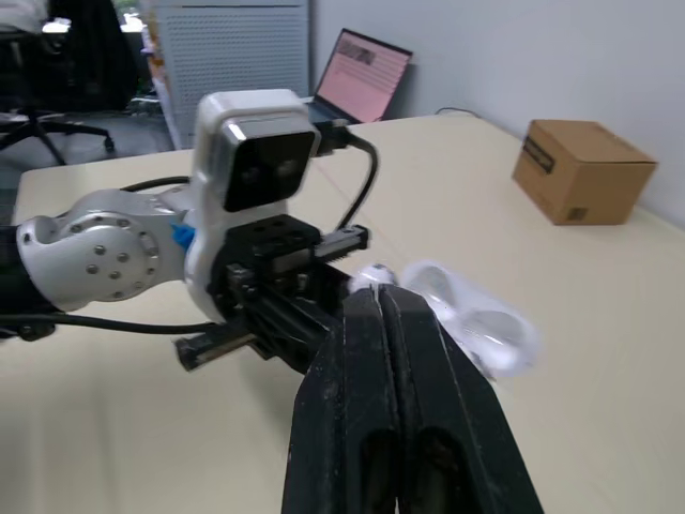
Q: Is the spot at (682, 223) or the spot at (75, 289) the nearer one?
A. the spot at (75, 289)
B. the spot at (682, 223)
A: A.
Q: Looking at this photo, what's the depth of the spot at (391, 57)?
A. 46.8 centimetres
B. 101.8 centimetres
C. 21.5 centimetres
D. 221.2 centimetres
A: B.
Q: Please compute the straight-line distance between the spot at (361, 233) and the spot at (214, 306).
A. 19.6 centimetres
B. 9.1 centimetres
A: B.
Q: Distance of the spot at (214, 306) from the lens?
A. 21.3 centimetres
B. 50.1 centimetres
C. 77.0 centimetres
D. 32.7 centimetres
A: A.
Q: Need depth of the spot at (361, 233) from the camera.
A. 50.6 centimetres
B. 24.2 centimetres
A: B.
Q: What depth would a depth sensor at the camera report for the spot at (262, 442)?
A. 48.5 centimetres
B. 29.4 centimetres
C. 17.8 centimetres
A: B.
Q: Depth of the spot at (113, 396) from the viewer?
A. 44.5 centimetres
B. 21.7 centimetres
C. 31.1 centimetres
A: C.
